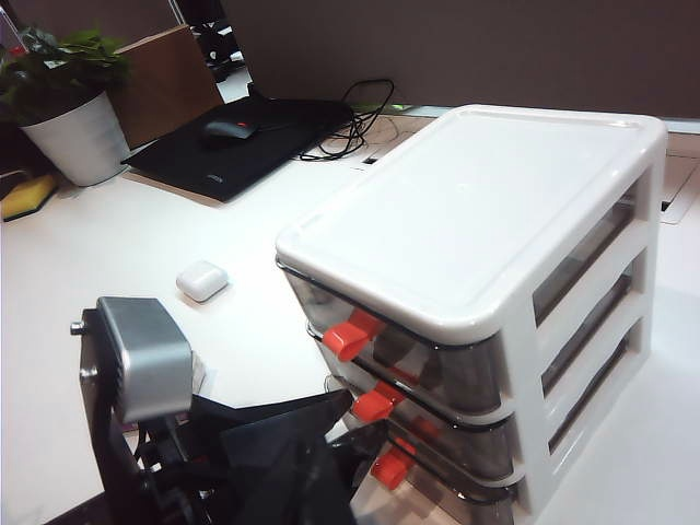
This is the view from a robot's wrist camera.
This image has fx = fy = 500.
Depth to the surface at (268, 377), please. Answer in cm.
40.6 cm.
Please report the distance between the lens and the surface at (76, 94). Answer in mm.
841 mm.
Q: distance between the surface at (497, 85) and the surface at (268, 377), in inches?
17.6 in.
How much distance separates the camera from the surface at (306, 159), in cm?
73.8 cm.
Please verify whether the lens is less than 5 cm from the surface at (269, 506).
No.
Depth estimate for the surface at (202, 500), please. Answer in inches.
7.7 in.
